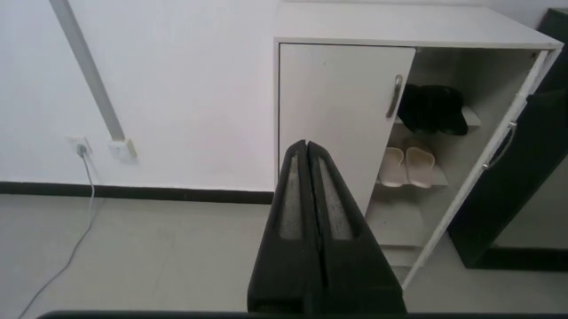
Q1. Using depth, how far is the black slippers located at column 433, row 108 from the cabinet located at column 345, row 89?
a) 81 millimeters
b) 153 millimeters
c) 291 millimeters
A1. c

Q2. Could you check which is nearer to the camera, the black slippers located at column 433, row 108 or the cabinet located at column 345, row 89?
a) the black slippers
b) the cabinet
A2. b

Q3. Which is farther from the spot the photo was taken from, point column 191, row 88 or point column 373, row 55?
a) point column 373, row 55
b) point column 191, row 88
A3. b

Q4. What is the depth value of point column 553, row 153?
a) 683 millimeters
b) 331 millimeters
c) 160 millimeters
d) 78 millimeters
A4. a

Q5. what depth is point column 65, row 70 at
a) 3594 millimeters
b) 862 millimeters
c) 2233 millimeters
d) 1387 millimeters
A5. b

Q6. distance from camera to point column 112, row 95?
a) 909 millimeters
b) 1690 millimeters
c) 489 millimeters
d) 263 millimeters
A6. a

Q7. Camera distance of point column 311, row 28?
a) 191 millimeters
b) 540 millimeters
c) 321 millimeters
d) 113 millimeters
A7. b

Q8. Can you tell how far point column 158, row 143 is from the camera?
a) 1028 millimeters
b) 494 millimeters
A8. a

